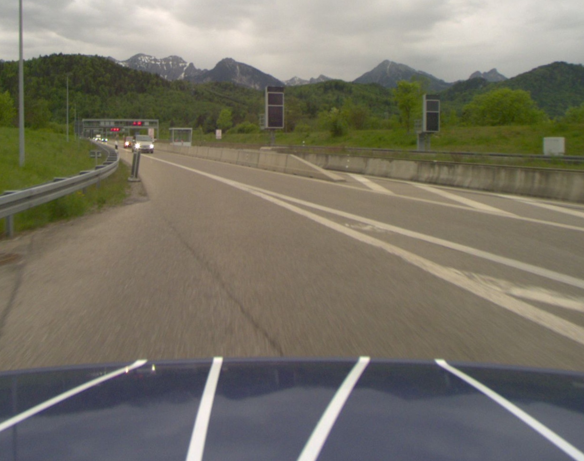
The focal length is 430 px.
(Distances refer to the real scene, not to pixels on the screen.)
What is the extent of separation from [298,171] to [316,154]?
6654mm

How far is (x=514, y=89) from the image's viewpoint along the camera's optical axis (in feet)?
181

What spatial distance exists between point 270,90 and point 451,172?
18.7 meters

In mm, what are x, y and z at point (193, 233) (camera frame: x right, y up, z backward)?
(-1763, -50, -7561)

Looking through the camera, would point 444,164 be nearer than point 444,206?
No

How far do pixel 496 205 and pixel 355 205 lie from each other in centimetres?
393

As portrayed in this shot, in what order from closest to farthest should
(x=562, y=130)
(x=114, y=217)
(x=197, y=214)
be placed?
(x=114, y=217) < (x=197, y=214) < (x=562, y=130)

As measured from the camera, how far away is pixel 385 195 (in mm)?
13729

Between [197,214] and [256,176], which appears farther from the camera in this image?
[256,176]

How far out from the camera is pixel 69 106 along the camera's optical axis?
57.0 metres

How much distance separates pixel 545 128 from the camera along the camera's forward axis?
42183 millimetres

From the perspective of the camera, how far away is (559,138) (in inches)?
1325

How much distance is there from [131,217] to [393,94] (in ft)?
164

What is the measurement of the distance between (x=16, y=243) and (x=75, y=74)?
61.7m

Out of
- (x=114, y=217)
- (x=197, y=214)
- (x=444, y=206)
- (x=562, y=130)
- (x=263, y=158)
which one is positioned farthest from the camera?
(x=562, y=130)

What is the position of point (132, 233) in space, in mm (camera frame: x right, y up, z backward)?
(-2728, -80, -7169)

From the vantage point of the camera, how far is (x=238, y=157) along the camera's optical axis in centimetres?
2711

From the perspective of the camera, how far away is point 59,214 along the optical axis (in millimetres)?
7437

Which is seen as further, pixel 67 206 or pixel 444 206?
pixel 444 206

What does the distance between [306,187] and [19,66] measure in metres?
12.2

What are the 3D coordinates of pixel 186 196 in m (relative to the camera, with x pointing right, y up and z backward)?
(-2.97, 0.90, -11.87)

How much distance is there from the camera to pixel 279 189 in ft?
45.9

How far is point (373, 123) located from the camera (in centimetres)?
6681
